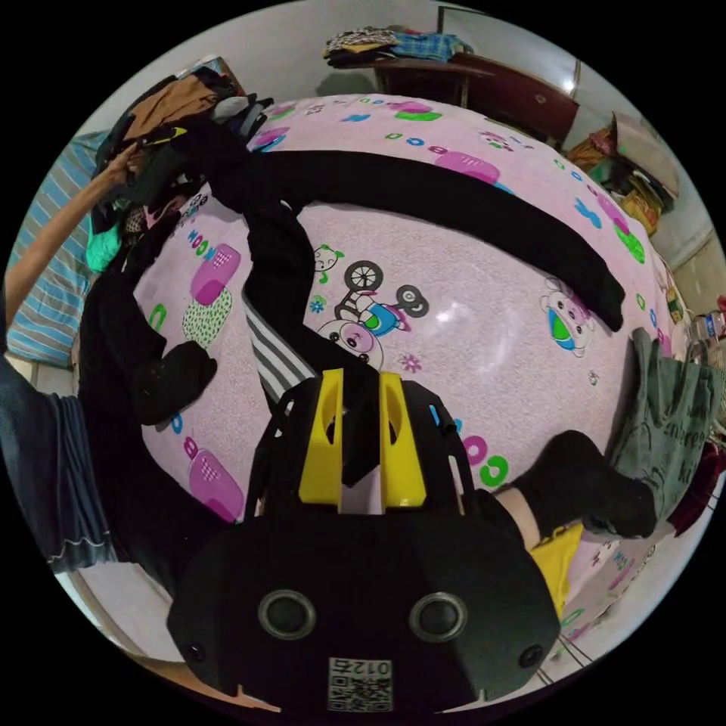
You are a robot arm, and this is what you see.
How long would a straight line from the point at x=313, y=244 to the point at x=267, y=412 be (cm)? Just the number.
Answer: 25.2
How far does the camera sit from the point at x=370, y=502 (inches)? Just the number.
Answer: 9.0
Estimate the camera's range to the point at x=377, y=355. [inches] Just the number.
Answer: 9.8
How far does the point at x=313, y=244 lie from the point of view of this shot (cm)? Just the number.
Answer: 28.6
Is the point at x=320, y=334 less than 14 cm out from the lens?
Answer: no
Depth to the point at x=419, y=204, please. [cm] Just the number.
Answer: 25.4
